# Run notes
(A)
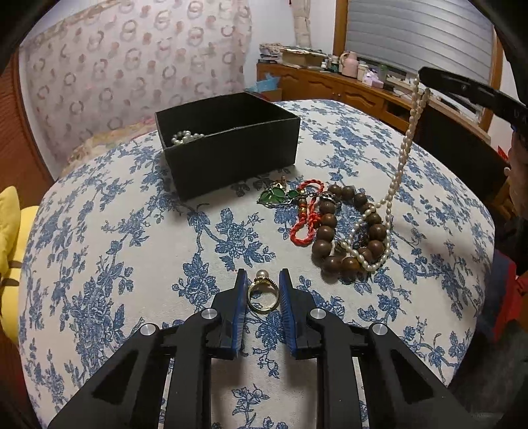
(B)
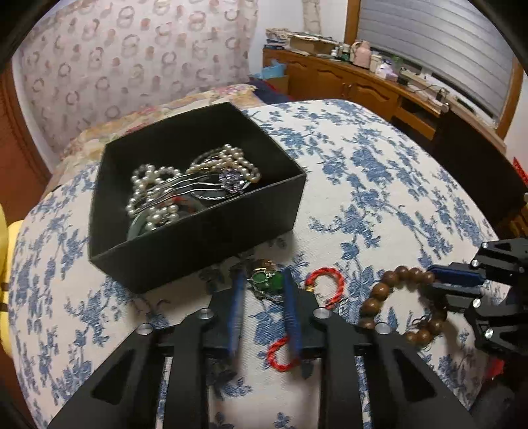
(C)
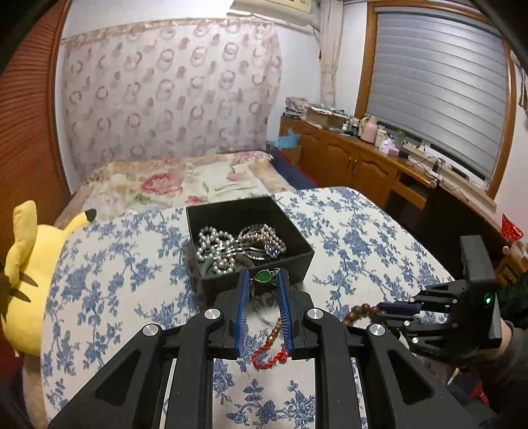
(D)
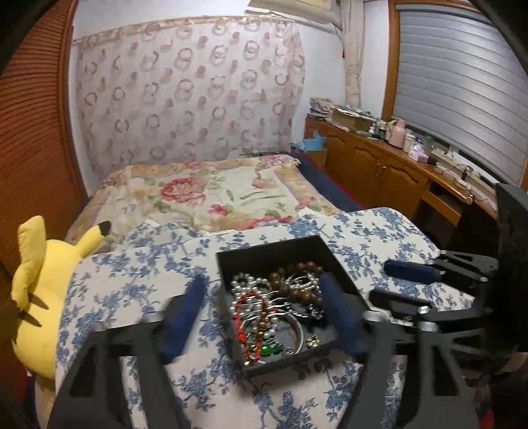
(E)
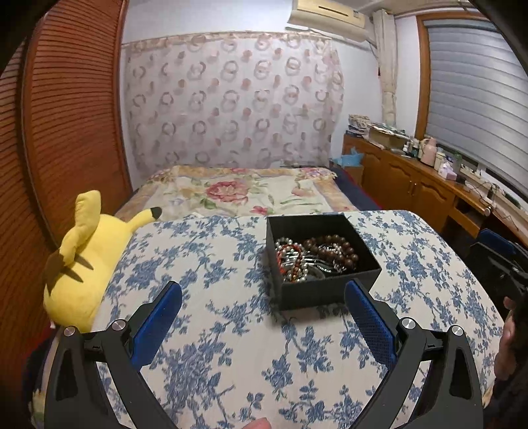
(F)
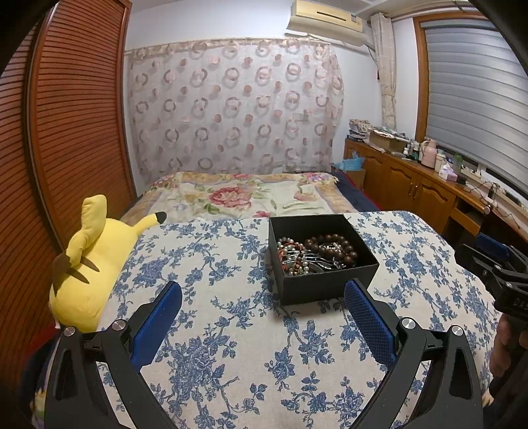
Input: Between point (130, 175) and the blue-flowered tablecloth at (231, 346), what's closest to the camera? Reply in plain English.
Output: Should be the blue-flowered tablecloth at (231, 346).
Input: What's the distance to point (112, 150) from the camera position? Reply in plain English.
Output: Estimated at 857mm.
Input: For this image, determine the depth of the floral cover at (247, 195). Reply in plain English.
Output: Approximately 1207mm.
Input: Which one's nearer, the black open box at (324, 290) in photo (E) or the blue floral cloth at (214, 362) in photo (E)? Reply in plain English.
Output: That's the blue floral cloth.
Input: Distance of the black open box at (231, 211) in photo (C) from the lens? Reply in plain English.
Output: About 297mm.
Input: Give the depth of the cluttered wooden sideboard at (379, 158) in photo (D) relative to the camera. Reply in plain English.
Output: Approximately 1292mm.
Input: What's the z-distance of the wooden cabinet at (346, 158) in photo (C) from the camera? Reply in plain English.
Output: Maybe 1481mm.
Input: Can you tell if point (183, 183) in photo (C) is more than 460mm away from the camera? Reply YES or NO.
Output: YES.
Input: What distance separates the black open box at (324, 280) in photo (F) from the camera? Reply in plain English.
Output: Depth: 225mm.
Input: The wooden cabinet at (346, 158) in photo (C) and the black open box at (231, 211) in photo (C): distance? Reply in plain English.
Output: That's roughly 1480mm.
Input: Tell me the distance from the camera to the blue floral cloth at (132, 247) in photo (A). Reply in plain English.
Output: Estimated at 144mm.
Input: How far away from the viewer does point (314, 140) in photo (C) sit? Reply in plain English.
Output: Roughly 1761mm.
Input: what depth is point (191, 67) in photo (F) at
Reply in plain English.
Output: About 1479mm.
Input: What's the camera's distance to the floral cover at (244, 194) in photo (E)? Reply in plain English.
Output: About 1135mm from the camera.
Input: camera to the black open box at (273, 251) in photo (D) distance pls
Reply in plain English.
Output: It's roughly 237mm from the lens.
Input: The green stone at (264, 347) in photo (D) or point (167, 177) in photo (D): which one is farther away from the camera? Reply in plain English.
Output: It's point (167, 177) in photo (D).
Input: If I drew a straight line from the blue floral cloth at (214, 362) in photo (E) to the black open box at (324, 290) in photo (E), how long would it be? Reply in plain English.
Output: I'd say 148mm.
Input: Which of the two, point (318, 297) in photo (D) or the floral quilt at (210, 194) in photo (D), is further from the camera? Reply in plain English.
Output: That's the floral quilt at (210, 194) in photo (D).
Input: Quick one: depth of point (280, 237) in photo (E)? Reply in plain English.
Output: Approximately 321mm.
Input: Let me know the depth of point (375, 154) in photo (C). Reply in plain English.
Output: Maybe 1240mm.
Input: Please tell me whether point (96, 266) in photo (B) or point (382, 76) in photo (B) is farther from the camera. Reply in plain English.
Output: Point (382, 76) in photo (B) is further.
